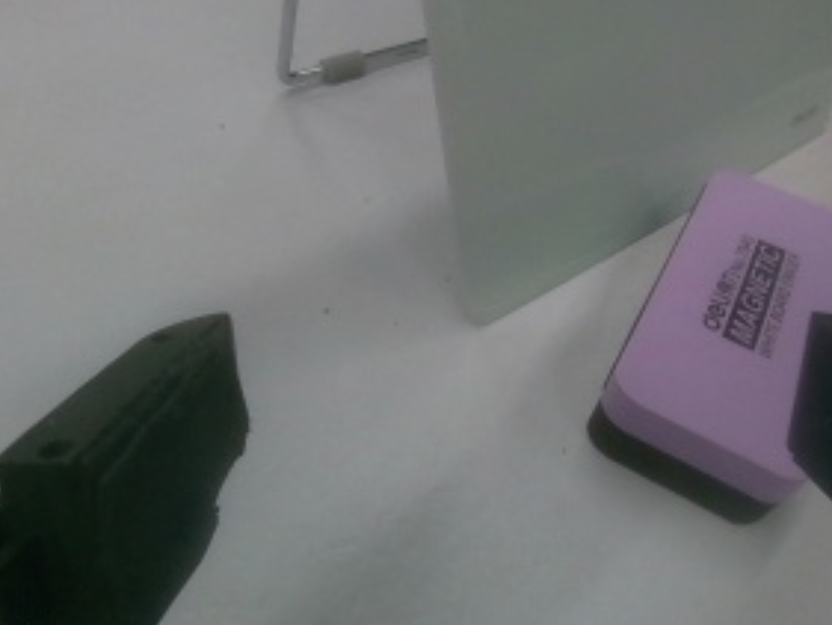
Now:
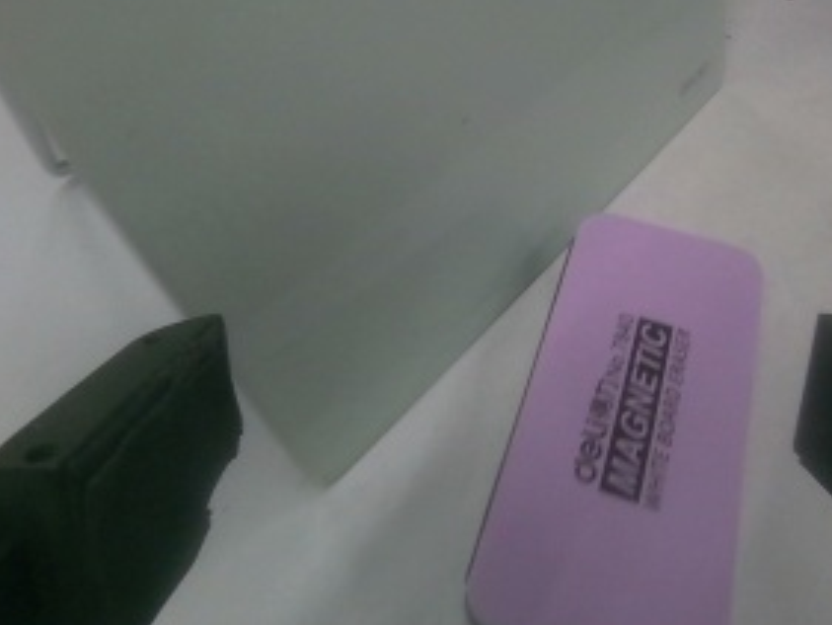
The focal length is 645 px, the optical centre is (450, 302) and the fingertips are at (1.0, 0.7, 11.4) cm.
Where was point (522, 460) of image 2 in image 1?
[661, 306]
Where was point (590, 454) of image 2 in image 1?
[716, 313]
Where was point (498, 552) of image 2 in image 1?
[639, 357]
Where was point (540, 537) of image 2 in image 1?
[673, 355]
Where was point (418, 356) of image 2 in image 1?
[565, 248]
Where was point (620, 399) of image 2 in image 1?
[741, 285]
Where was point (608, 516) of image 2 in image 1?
[728, 354]
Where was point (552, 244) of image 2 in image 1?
[675, 205]
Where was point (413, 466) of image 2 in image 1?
[549, 329]
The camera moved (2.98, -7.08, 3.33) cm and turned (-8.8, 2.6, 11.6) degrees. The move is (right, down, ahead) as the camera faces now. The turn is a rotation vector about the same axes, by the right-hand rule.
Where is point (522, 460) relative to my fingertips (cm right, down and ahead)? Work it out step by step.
In image 1: (661, 306)
Lens distortion: small
Without the rotation = (661, 306) rotated by (8.8, -2.6, -11.6) degrees = (619, 168)
Disparity in y = 168 - 460 = -292 px
Pixels from centre = 168 - 302 = -134 px
Depth = (focal length * move down - pixels from centre * move ahead) / disparity = (645 * (-7.08) - (-134) * 3.33) / (-292) = (-4566.6 - (-446.22)) / (-292) = -4120.38 / (-292) = 14.1 cm
Right of the camera = (x - centre x) * depth / focal length = (522 - 450) * 14.1 / 645 = 1.6 cm
Down from the camera = (y - centre y) * depth / focal length = (460 - 302) * 14.1 / 645 = 3.5 cm
From the fingertips = (right, down, depth) - fingertips = (1.6, 3.5, 14.1) - (1.0, 0.7, 11.4) = (0.6, 2.8, 2.7) cm
Would the fingertips close on that exact spot? no
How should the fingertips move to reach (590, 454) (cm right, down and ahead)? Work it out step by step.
In image 1: (716, 313)
Lens distortion: small
Without the rotation = (716, 313) rotated by (8.8, -2.6, -11.6) degrees = (673, 164)
Disparity in y = 164 - 454 = -290 px
Pixels from centre = 164 - 302 = -138 px
Depth = (focal length * move down - pixels from centre * move ahead) / disparity = (645 * (-7.08) - (-138) * 3.33) / (-290) = (-4566.6 - (-459.54)) / (-290) = -4107.06 / (-290) = 14.2 cm
Right of the camera = (x - centre x) * depth / focal length = (590 - 450) * 14.2 / 645 = 3.1 cm
Down from the camera = (y - centre y) * depth / focal length = (454 - 302) * 14.2 / 645 = 3.3 cm
From the fingertips = (right, down, depth) - fingertips = (3.1, 3.3, 14.2) - (1.0, 0.7, 11.4) = (2.1, 2.6, 2.8) cm
Would the fingertips close on that exact spot? no
